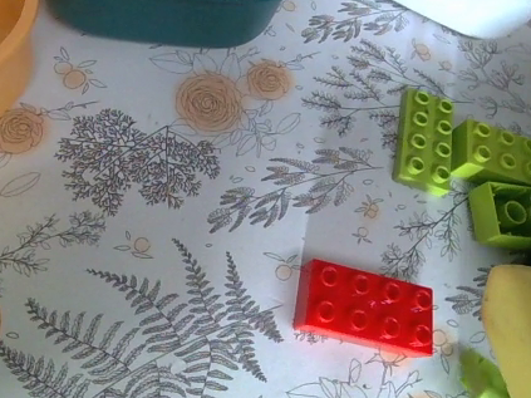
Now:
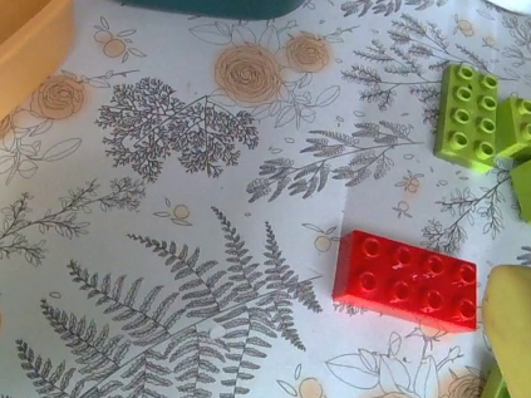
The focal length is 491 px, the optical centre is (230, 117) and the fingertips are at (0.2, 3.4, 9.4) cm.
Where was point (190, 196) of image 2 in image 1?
[151, 228]
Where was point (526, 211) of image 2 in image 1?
[482, 233]
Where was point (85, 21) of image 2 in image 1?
[45, 53]
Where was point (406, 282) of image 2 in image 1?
[364, 310]
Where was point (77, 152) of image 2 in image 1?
[36, 187]
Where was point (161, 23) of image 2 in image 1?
[122, 53]
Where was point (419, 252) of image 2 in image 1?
[377, 279]
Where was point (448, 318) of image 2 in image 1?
[405, 344]
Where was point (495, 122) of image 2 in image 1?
[450, 146]
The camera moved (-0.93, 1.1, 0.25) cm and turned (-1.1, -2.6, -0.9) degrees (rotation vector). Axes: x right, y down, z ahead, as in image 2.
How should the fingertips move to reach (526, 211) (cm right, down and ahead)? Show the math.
Match in image 1: (482, 233)
Lens distortion: small
Without the rotation = (482, 233) rotated by (1.1, 2.6, 0.9) degrees = (508, 230)
Parallax in y = 230 - 211 = 19 px
Pixels from centre = 230 - 117 = 113 px
Depth = (focal length * move down - pixels from centre * move ahead) / parallax = (491 * 1.1 - 113 * 0.25) / 19 = (540.1 - 28.25) / 19 = 511.85 / 19 = 26.9 cm
Right of the camera ≈ 16.4 cm
Down from the camera ≈ 5.2 cm
From the fingertips = (right, down, depth) - fingertips = (16.4, 5.2, 26.9) - (0.2, 3.4, 9.4) = (16.2, 1.8, 17.5) cm
Between the fingers? no
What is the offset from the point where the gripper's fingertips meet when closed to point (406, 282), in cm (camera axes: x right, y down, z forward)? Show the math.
Match in image 1: (364, 310)
Lens distortion: small
Without the rotation = (364, 310) rotated by (1.1, 2.6, 0.9) degrees = (384, 304)
Parallax in x = 384 - 406 = -22 px
Pixels from centre = 384 - 230 = 154 px
Depth = (focal length * move right - pixels from centre * move ahead) / parallax = (491 * (-0.93) - 154 * 0.25) / (-22) = (-456.63 - 38.5) / (-22) = -495.13 / (-22) = 22.5 cm
Right of the camera = (x - centre x) * depth / focal length = (406 - 230) * 22.5 / 491 = 8.1 cm
Down from the camera = (y - centre y) * depth / focal length = (282 - 117) * 22.5 / 491 = 7.6 cm
From the fingertips = (right, down, depth) - fingertips = (8.1, 7.6, 22.5) - (0.2, 3.4, 9.4) = (7.9, 4.2, 13.1) cm
Between the fingers? no
